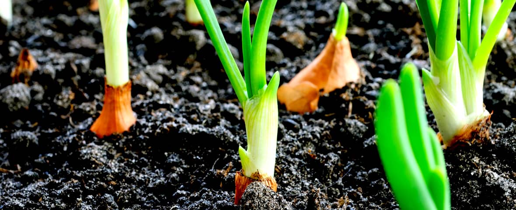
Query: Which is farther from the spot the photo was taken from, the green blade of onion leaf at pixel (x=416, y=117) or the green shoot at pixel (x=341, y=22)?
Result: The green shoot.
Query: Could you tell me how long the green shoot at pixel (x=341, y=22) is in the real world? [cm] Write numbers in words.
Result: Two centimetres.
